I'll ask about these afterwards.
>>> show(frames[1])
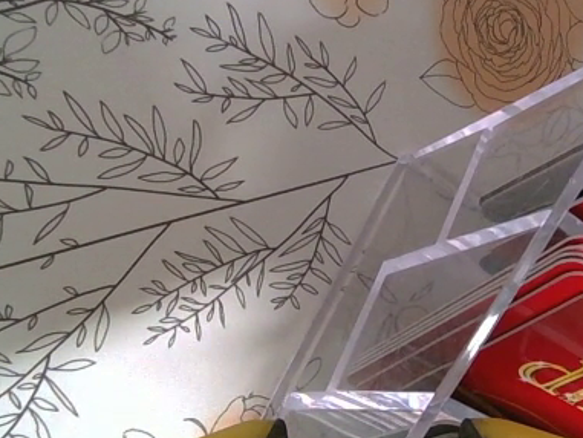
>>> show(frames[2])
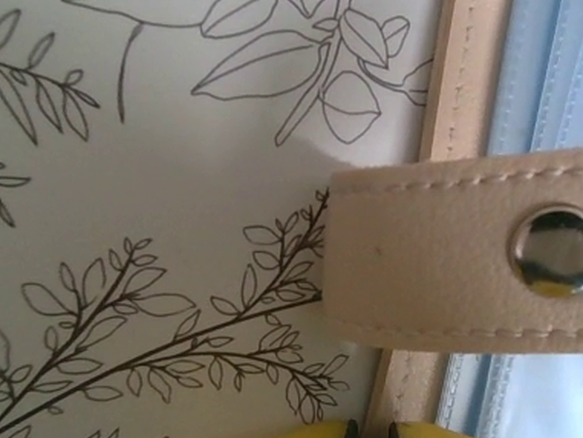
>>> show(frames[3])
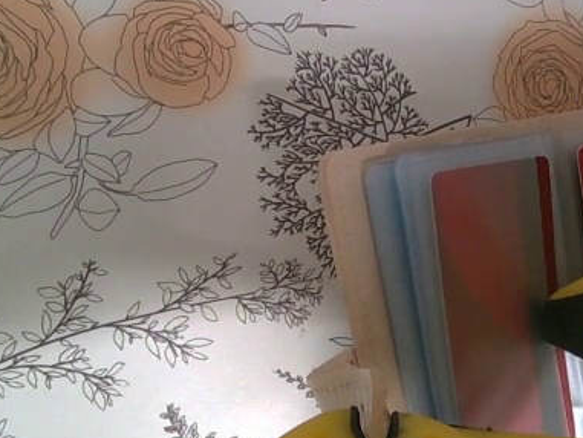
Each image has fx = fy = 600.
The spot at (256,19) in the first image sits 128 millimeters from the camera.
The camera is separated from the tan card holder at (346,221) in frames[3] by 152 millimeters.
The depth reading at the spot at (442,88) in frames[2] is 88 millimeters.
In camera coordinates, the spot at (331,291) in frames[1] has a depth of 136 millimeters.
